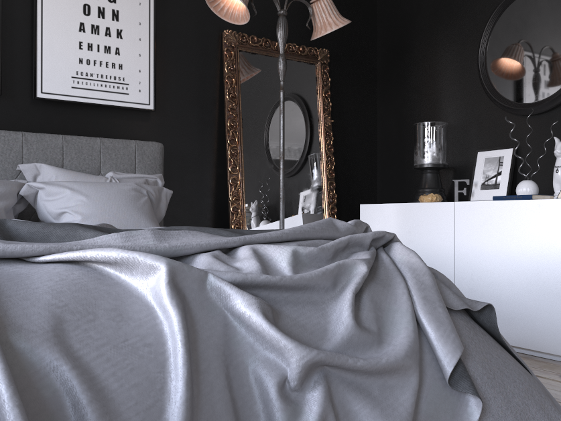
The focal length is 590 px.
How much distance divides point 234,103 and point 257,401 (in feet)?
10.8

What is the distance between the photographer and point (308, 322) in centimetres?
156

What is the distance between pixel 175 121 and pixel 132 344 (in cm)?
316

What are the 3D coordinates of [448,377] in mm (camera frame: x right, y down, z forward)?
(454, 451, 1595)

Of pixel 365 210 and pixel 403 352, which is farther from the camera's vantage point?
pixel 365 210

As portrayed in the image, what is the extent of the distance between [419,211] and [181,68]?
198 centimetres

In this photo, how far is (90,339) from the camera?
50.1 inches

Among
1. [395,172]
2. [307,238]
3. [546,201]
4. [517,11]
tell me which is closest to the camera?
[307,238]

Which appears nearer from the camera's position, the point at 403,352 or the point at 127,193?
the point at 403,352

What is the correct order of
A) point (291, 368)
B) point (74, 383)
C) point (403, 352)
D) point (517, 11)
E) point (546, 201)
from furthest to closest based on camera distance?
1. point (517, 11)
2. point (546, 201)
3. point (403, 352)
4. point (291, 368)
5. point (74, 383)

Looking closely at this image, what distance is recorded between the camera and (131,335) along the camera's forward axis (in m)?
1.33

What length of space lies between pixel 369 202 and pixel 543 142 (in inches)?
67.0

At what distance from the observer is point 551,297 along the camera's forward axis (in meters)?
3.18

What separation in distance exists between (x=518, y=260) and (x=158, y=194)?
216cm

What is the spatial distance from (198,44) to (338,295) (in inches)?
126

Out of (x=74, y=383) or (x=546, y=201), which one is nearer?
(x=74, y=383)

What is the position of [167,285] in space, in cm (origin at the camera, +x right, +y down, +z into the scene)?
(-27, 18, 140)

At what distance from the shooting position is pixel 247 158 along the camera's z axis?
14.7ft

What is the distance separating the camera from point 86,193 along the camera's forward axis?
3281 mm

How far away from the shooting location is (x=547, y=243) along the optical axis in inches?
126

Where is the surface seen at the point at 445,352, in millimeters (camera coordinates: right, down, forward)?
(454, 392, 1621)

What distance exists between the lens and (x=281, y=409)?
1370 mm

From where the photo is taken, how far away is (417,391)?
1.54 meters
